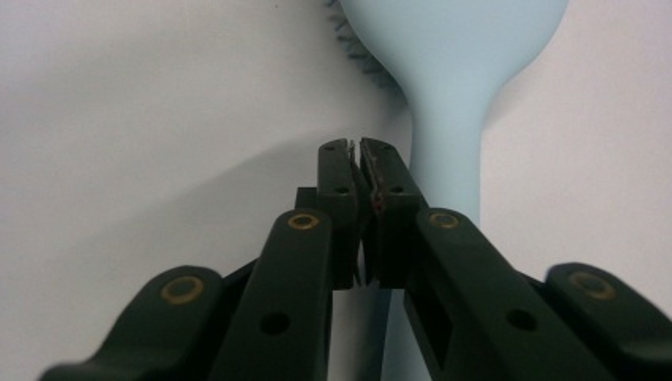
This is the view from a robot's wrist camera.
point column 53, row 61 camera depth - 4.1 inches
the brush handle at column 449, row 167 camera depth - 3.4 inches
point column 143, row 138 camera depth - 4.3 inches
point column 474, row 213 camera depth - 3.6 inches
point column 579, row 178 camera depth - 5.4 inches
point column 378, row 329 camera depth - 4.8 inches
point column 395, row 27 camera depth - 3.1 inches
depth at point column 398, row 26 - 3.1 inches
